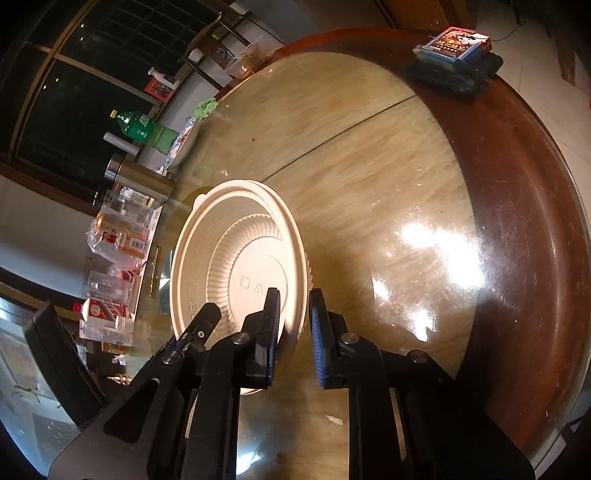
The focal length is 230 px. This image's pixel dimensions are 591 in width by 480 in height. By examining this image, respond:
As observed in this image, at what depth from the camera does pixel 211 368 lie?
6.3 cm

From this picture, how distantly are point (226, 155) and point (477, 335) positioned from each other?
1.472 ft

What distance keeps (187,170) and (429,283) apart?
581 mm

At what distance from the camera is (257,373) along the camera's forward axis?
68 millimetres

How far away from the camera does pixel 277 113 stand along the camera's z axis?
33.7 centimetres

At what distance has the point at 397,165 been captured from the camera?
0.18 meters

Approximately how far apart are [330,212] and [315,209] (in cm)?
2.0

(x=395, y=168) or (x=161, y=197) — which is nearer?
(x=395, y=168)

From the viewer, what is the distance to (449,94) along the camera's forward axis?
156mm

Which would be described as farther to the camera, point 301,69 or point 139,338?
point 139,338

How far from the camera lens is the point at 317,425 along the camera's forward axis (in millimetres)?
149

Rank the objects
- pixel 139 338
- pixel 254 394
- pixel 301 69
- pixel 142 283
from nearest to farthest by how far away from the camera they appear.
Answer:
pixel 254 394 < pixel 301 69 < pixel 139 338 < pixel 142 283

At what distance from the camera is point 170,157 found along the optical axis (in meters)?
0.60

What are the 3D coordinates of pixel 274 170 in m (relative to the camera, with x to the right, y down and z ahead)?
(-0.023, -0.092, 0.287)

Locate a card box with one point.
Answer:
(458, 44)

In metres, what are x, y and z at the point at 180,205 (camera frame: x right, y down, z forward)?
(-0.231, -0.074, 0.428)

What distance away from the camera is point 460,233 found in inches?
5.17

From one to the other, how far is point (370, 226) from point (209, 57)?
5.172 feet
